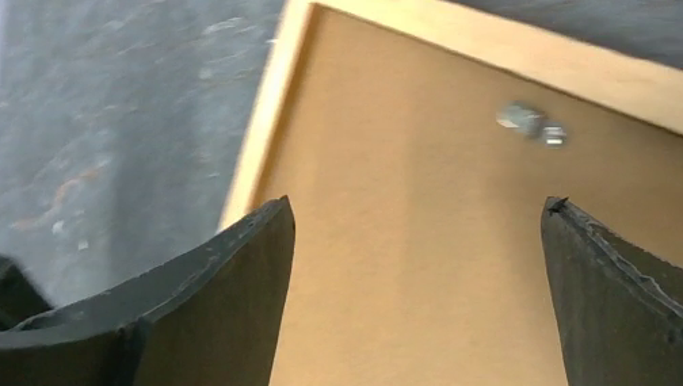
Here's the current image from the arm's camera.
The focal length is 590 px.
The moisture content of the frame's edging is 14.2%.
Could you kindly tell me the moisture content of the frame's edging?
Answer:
It is 14.2%.
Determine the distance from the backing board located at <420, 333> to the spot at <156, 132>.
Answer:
Just about 22.8cm.
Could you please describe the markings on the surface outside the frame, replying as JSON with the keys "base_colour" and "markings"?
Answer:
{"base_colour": "grey", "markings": "uneven, blotchy, with scattered paler patches"}
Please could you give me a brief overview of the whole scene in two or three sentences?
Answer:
A flat brown board edged with a pale wooden frame lies on a blotchy grey surface. Small, shiny, silvery fittings sit on the board near the upper right. Two dark gripper fingers reach in from the lower left and lower right.
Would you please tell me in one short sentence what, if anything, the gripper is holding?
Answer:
The gripper's jaws are open and do not appear to be holding anything.
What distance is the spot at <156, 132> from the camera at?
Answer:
Close to 36.6cm.
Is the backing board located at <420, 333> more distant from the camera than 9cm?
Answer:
yes
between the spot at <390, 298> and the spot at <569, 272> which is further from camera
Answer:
Probably the spot at <390, 298>.
